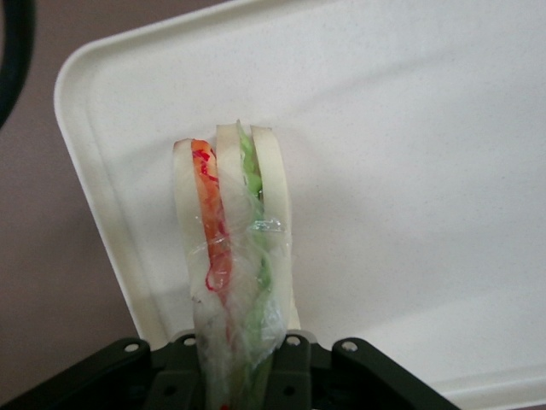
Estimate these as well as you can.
The spot at column 272, row 161 is how far from the camera?
Answer:
Roughly 15.2 cm.
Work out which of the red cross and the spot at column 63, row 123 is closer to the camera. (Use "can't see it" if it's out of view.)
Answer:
can't see it
